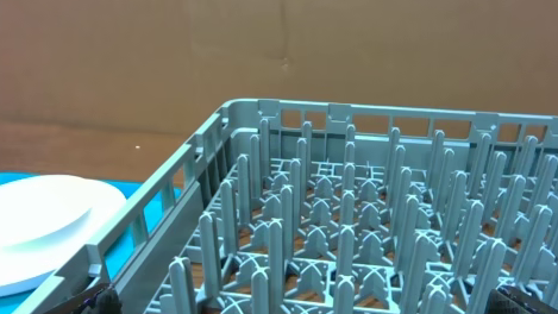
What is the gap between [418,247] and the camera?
267 millimetres

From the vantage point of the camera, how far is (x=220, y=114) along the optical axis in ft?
1.565

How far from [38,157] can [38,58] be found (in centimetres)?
18.7

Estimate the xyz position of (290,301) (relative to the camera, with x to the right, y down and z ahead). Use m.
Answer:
(0.010, 0.115, 0.304)

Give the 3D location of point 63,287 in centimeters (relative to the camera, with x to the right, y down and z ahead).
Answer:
(-12.2, 7.4, 22.5)

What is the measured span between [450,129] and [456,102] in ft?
0.231

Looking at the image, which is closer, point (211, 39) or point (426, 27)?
point (426, 27)

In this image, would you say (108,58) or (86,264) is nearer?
(86,264)

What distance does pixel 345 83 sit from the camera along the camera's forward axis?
0.574 metres

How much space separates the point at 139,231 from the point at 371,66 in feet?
1.300

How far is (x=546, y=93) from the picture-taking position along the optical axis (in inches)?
20.22

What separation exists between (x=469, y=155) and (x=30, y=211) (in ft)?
1.622

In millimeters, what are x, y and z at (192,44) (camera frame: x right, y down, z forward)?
(-132, -173, 605)

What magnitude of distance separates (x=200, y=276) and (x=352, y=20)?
15.39 inches

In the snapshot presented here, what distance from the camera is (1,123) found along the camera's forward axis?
743 millimetres

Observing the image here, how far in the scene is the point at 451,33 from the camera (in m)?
0.513

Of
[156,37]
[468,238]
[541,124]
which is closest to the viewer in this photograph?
[468,238]

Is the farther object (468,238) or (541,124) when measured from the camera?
(541,124)

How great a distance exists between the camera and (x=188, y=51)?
0.611m

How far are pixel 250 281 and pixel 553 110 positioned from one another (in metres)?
0.483

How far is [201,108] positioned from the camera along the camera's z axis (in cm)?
64.5

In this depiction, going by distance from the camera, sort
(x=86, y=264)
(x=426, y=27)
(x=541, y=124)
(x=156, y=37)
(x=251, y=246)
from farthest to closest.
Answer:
(x=156, y=37)
(x=426, y=27)
(x=541, y=124)
(x=251, y=246)
(x=86, y=264)

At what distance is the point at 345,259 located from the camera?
31.7cm
